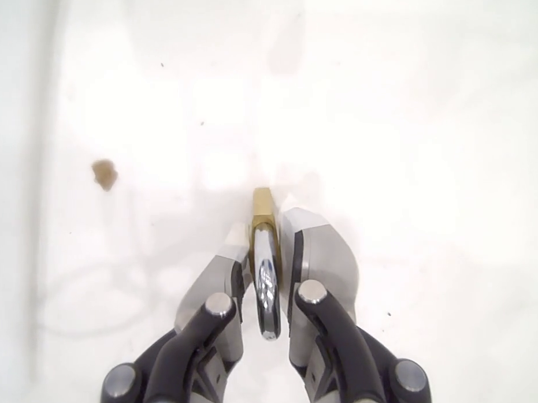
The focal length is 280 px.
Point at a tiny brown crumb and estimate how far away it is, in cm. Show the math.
Location: (103, 168)
Opposite edges: (102, 159), (109, 190)
Apparent size = sqrt((109 - 102)^2 + (190 - 159)^2) = 32 px
Physical size ≈ 1.4 cm
Distance = focal length * physical size / apparent size = 280 * 1.4 / 32 = 12.2 cm
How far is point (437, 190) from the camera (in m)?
0.140
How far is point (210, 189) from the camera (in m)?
0.132
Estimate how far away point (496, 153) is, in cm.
13.3
